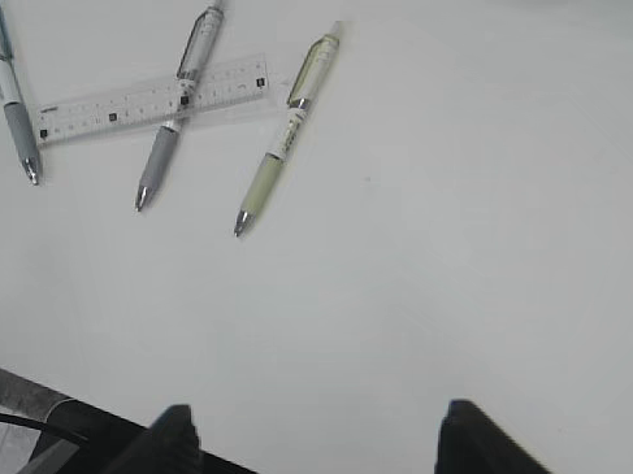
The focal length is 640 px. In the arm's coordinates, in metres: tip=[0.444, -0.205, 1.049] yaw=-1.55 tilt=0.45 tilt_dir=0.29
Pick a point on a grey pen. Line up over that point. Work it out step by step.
Grey pen: at (204, 33)
Going straight down, the gripper lands at: (362, 330)
Offset right in the picture ≈ -0.098 m
Offset up in the picture ≈ 0.187 m
Picture right, in the arm's axes = (cos(yaw), sin(yaw)) = (cos(-1.55), sin(-1.55)) = (0.021, -1.000)
Picture up, in the arm's axes = (-sin(yaw), cos(yaw)) = (1.000, 0.021)
Move = offset right × picture right + offset up × picture up = -0.098 × (0.021, -1.000) + 0.187 × (1.000, 0.021) = (0.185, 0.102) m
Goal = tip + move = (0.444, -0.205) + (0.185, 0.102) = (0.629, -0.103) m
Distance to move = √(0.185² + 0.102²) = 0.211 m
Lined up to begin with (within 0.02 m)? 0.211 ≥ 0.02, so no
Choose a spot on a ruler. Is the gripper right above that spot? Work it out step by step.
Ruler: at (233, 83)
Going straight down, the gripper lands at: (362, 330)
Offset right in the picture ≈ -0.082 m
Offset up in the picture ≈ 0.157 m
Picture right, in the arm's axes = (cos(yaw), sin(yaw)) = (cos(-1.55), sin(-1.55)) = (0.021, -1.000)
Picture up, in the arm's axes = (-sin(yaw), cos(yaw)) = (1.000, 0.021)
Move = offset right × picture right + offset up × picture up = -0.082 × (0.021, -1.000) + 0.157 × (1.000, 0.021) = (0.155, 0.085) m
Goal = tip + move = (0.444, -0.205) + (0.155, 0.085) = (0.599, -0.120) m
Distance to move = √(0.155² + 0.085²) = 0.177 m
Lined up (within 0.02 m)? 0.177 ≥ 0.02, so no
